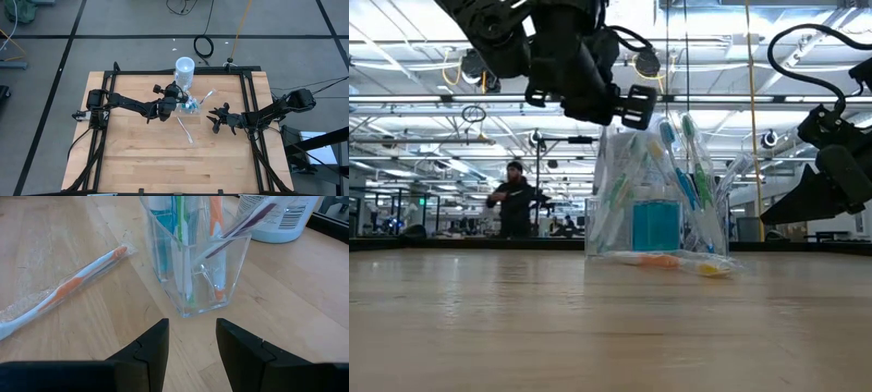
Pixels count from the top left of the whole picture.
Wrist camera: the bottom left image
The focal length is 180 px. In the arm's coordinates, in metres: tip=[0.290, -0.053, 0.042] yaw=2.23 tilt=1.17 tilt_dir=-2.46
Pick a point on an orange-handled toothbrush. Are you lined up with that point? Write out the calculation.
Orange-handled toothbrush: pixel (68, 288)
Where the gripper would land if lowered straight down: (191, 361)
Offset right in the picture: about -0.130 m
Offset up in the picture: about 0.078 m
Picture right, in the arm's axes = (cos(yaw), sin(yaw)) = (cos(2.23), sin(2.23)) = (-0.612, 0.790)
Picture up, in the arm's axes = (-sin(yaw), cos(yaw)) = (-0.790, -0.612)
Move = offset right * picture right + offset up * picture up = -0.130 * (-0.612, 0.790) + 0.078 * (-0.790, -0.612) = (0.018, -0.150) m
Goal = tip + move = (0.290, -0.053) + (0.018, -0.150) = (0.308, -0.203) m
Distance to move = sqrt(0.018^2 + (-0.150)^2) = 0.151 m
Lined up (within 0.02 m)? 0.151 >= 0.02, so no
